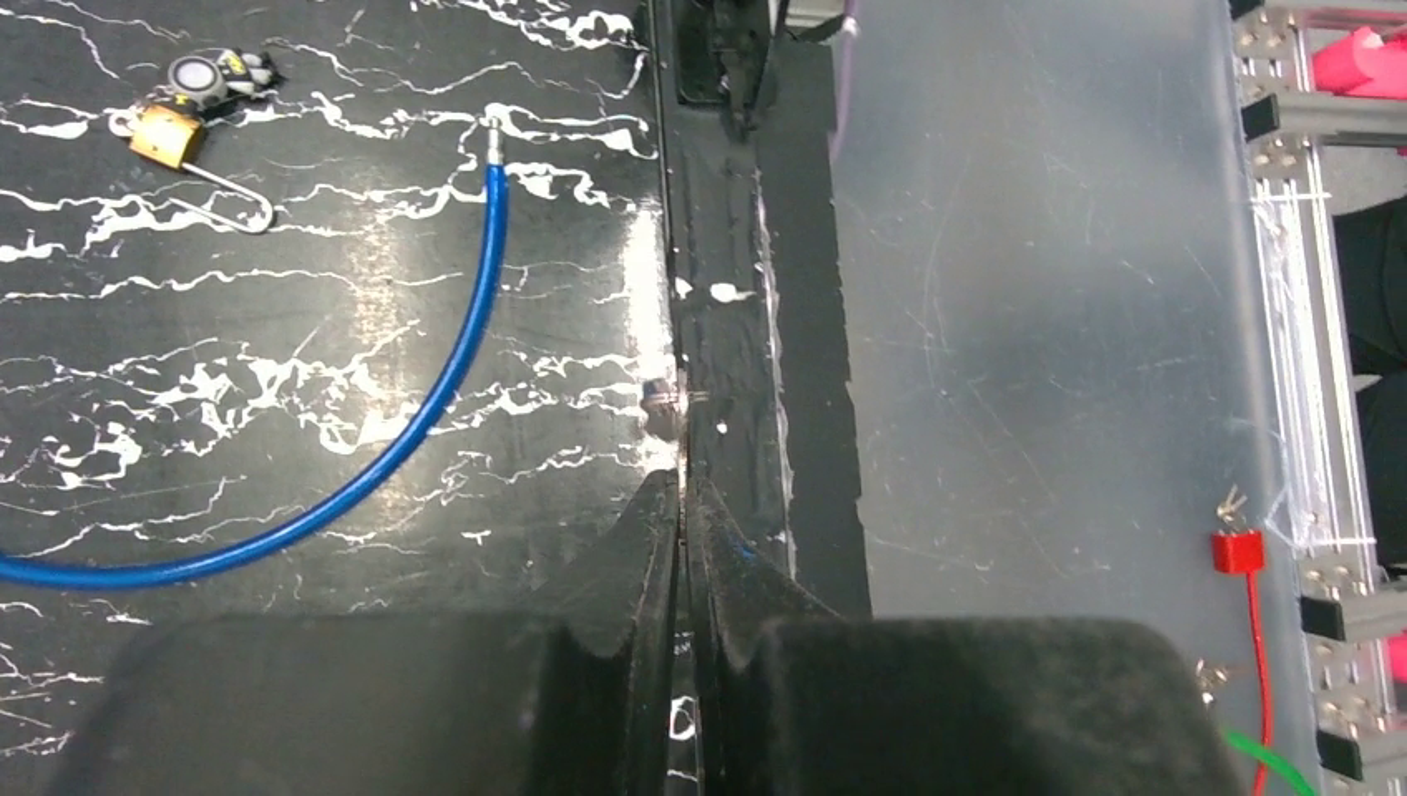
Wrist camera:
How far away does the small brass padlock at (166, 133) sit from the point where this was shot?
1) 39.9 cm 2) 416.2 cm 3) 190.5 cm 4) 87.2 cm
1
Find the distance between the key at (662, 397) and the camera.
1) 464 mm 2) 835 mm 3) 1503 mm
1
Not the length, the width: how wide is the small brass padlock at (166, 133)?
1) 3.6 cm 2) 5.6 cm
1
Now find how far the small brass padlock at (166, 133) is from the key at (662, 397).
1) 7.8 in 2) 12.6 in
2
